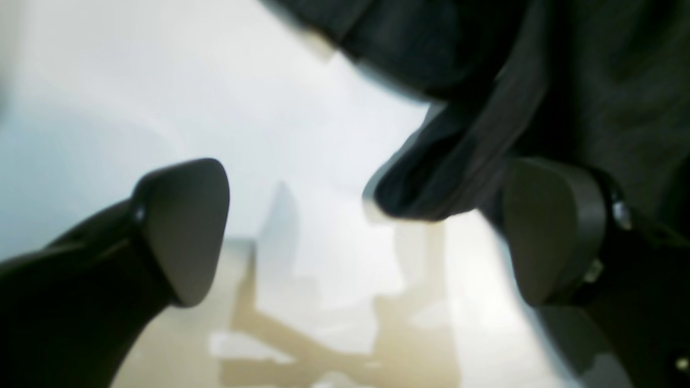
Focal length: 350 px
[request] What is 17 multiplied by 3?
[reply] 51
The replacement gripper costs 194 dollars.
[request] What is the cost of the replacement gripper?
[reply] 194 dollars
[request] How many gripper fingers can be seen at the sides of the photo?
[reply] Two
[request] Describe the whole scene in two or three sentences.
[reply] A dark, crumpled piece of fabric lies on a pale, shiny surface, filling much of the upper right. Two dark gripper fingers reach in from the lower left and right edges. The surface shows soft shadows and reflections, and the picture is rather blurry.
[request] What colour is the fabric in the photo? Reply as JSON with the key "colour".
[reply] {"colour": "black"}
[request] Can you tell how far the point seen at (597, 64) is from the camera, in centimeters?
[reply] 14.7 centimeters.
